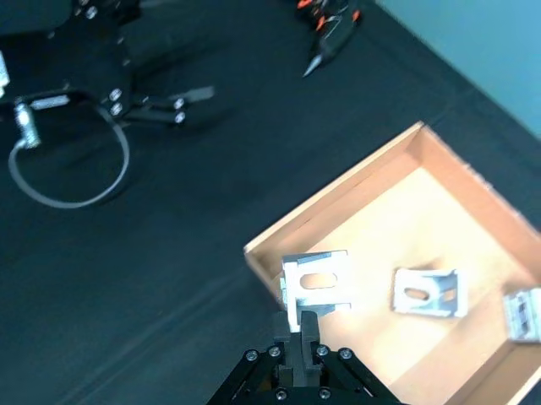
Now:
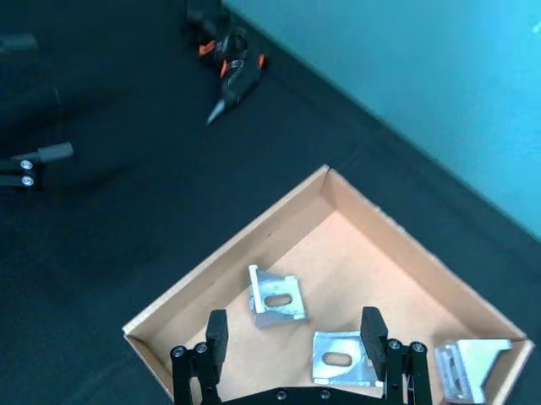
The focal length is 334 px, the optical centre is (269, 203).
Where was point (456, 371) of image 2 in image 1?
[525, 315]
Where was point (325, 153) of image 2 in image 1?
[413, 110]
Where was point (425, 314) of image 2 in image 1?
[499, 264]
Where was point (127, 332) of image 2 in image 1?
[247, 251]
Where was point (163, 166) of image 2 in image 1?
[264, 115]
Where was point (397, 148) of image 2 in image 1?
[486, 110]
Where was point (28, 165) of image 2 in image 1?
[181, 104]
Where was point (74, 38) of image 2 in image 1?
out of view
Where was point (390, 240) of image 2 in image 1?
[474, 195]
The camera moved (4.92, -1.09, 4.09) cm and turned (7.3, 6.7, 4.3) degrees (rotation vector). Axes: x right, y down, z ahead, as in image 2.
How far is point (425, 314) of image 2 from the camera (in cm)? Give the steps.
In image 1: (499, 264)
Lens distortion: small
With the camera's turn undone = (499, 264) rotated by (-7.3, -6.7, -4.3) degrees = (456, 288)
Disparity in x = 456 - 425 = 31 px
Pixels from centre = 456 - 269 = 187 px
Depth = (focal length * move right - pixels from centre * move ahead) / disparity = (334 * 4.92 - 187 * 4.09) / 31 = (1643.28 - 764.83) / 31 = 878.45 / 31 = 28.3 cm
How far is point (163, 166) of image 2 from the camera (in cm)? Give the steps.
In image 1: (264, 115)
Lens distortion: small
With the camera's turn undone = (264, 115) rotated by (-7.3, -6.7, -4.3) degrees = (220, 161)
Disparity in x = 220 - 163 = 57 px
Pixels from centre = 220 - 269 = -49 px
Depth = (focal length * move right - pixels from centre * move ahead) / disparity = (334 * 4.92 - (-49) * 4.09) / 57 = (1643.28 - (-200.41)) / 57 = 1843.69 / 57 = 32.3 cm
